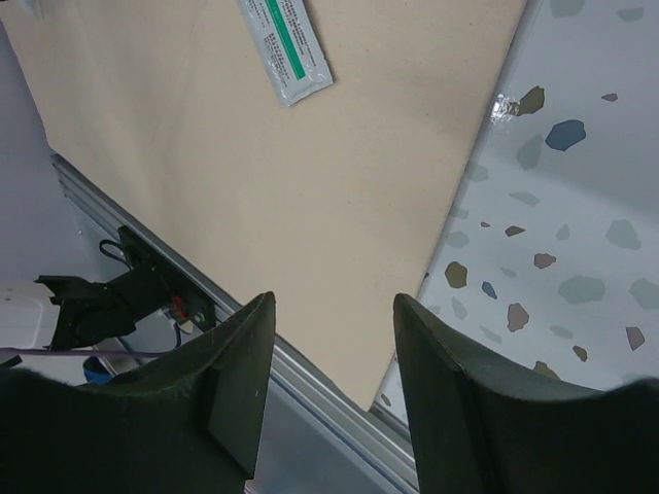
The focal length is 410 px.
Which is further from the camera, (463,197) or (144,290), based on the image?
(144,290)

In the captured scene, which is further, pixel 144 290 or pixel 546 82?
pixel 144 290

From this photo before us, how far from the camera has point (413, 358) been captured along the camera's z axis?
0.11 meters

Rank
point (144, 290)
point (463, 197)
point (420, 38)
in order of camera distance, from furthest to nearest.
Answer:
point (144, 290) → point (463, 197) → point (420, 38)

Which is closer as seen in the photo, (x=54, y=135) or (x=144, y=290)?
(x=144, y=290)

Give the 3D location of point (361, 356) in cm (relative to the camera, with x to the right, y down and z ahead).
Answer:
(2.0, 8.6, 33.7)

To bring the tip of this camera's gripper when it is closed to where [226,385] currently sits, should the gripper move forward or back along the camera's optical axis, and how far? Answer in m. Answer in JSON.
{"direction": "back", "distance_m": 0.066}

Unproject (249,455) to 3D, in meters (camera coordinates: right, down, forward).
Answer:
(-0.023, 0.053, 0.106)

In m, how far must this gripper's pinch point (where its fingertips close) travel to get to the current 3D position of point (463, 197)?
0.10

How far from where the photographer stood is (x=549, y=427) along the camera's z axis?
0.05 meters

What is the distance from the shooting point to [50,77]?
48.3 cm

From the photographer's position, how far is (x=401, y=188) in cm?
23.4

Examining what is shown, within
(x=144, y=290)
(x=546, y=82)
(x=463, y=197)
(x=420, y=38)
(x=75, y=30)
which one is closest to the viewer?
(x=546, y=82)

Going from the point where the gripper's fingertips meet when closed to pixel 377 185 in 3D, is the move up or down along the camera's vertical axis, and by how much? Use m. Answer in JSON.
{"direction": "up", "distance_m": 0.059}

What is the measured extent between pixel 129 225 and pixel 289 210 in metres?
0.34

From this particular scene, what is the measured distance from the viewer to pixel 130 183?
0.48 m

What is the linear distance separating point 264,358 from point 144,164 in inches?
14.95

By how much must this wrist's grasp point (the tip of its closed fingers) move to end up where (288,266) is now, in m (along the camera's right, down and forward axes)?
(-0.040, -0.007, 0.194)

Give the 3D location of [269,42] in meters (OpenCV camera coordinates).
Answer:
(-0.040, -0.125, 0.238)

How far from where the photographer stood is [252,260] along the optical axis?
1.240 ft

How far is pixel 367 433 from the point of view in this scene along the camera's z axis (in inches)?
15.68

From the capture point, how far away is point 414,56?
7.57 inches

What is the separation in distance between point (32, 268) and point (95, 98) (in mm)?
425

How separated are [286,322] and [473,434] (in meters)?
0.34

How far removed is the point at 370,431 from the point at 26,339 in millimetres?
364

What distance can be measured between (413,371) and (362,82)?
0.16 metres

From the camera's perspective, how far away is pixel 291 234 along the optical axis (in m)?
0.32
